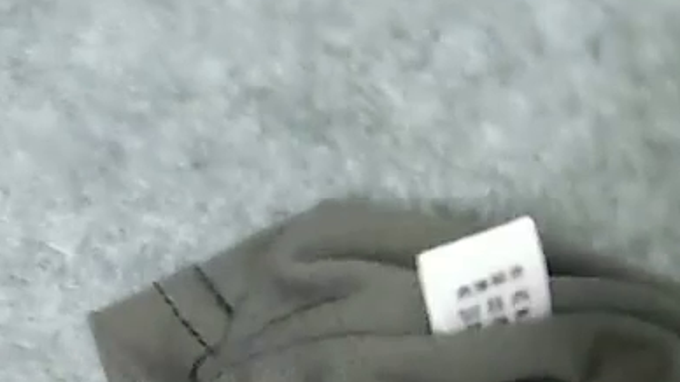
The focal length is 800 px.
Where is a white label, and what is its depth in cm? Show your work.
Location: (484, 277)
Endpoints: (423, 294), (546, 263)
Size in pixels = √((546 − 423)² + (294 − 263)²) = 127 px
Physical size ≈ 1.9 cm
Depth = focal length × physical size ÷ size in pixels = 800 × 1.9 ÷ 127 = 12.0 cm
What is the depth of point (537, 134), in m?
0.127
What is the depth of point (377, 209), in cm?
12.7
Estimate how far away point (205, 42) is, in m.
0.128
